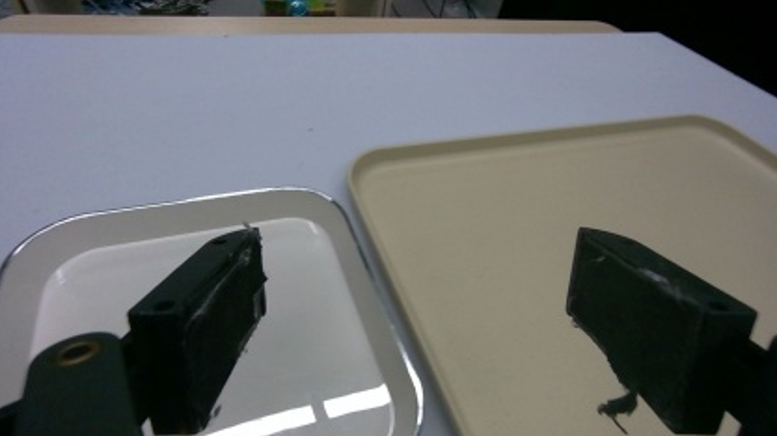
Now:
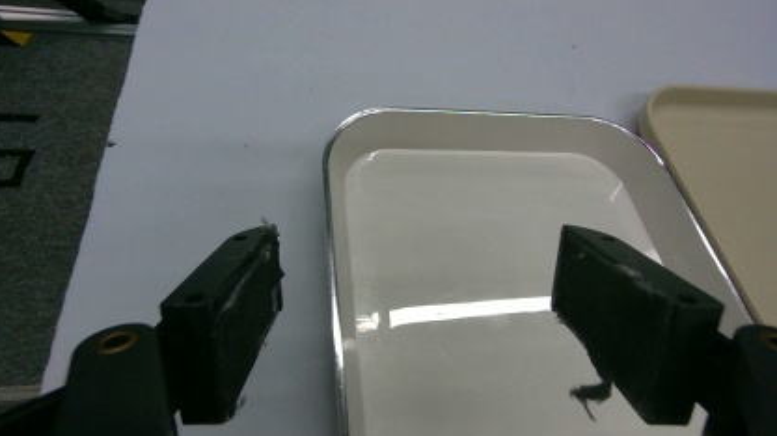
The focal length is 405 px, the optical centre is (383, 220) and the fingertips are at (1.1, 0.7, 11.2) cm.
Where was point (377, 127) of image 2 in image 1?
[83, 231]
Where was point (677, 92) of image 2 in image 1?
[381, 152]
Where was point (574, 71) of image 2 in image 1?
[304, 150]
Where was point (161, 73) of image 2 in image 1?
out of view
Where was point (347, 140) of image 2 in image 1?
[42, 250]
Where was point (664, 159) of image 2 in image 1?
[355, 212]
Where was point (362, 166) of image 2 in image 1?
[68, 269]
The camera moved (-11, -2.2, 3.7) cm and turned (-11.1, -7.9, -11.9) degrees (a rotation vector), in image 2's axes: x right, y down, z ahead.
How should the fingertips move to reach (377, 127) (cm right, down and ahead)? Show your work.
In image 1: (83, 231)
Lens distortion: small
Corrected for the turn = (83, 231) rotated by (11.1, 7.9, 11.9) degrees = (167, 101)
Shift in x = 167 - 377 = -210 px
Pixels from centre = 167 - 383 = -216 px
Depth = (focal length * move right - pixels from centre * move ahead) / shift = (405 * (-11) - (-216) * 3.7) / (-210) = (-4455 - (-799.2)) / (-210) = -3655.8 / (-210) = 17.4 cm
Right of the camera = (x - centre x) * depth / focal length = (377 - 383) * 17.4 / 405 = -0.3 cm
Down from the camera = (y - centre y) * depth / focal length = (127 - 220) * 17.4 / 405 = -4.0 cm
From the fingertips = (right, down, depth) - fingertips = (-0.3, -4.0, 17.4) - (1.1, 0.7, 11.2) = (-1.4, -4.7, 6.2) cm
Between the fingers? no
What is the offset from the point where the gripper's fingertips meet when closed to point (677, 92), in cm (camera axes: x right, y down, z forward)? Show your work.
In image 1: (381, 152)
Lens distortion: small
Corrected for the turn = (381, 152) rotated by (11.1, 7.9, 11.9) degrees = (462, 74)
Shift in x = 462 - 677 = -215 px
Pixels from centre = 462 - 383 = 79 px
Depth = (focal length * move right - pixels from centre * move ahead) / shift = (405 * (-11) - 79 * 3.7) / (-215) = (-4455 - 292.3) / (-215) = -4747.3 / (-215) = 22.1 cm
Right of the camera ≈ 16.2 cm
Down from the camera ≈ -7.1 cm
From the fingertips = (right, down, depth) - fingertips = (16.2, -7.1, 22.1) - (1.1, 0.7, 11.2) = (15.1, -7.8, 10.9) cm
Between the fingers? no
